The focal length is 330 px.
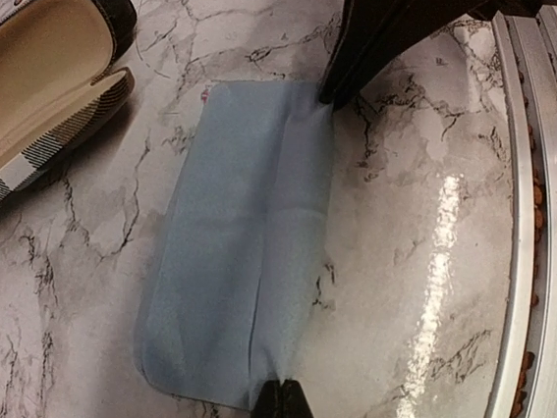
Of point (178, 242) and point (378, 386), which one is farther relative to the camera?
point (178, 242)

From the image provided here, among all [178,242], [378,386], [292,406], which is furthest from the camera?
[178,242]

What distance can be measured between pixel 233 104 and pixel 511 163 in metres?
0.129

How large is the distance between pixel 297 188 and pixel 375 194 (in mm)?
30

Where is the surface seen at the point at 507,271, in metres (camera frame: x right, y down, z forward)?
(0.087, 0.023, 0.104)

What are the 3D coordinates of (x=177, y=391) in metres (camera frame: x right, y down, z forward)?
(-0.036, 0.064, 0.102)

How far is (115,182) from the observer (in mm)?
140

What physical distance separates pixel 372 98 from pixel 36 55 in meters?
0.174

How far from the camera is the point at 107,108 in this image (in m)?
0.117

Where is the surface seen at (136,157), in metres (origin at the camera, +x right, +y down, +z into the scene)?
(-0.066, -0.024, 0.144)

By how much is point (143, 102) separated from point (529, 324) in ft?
0.669

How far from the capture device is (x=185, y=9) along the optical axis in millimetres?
189

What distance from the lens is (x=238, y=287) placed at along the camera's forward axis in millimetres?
114

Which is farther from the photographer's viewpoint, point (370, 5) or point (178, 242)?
point (178, 242)

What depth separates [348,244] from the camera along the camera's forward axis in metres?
0.116

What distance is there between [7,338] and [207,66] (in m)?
0.173

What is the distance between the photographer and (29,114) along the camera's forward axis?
0.489 feet

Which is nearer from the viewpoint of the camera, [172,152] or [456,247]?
[456,247]

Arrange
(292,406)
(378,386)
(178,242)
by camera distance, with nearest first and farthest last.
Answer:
(292,406), (378,386), (178,242)

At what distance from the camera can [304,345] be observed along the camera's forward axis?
105 millimetres

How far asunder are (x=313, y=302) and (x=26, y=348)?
13.3 cm

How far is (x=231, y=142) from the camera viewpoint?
0.138 metres

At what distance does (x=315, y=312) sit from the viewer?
10.9 cm
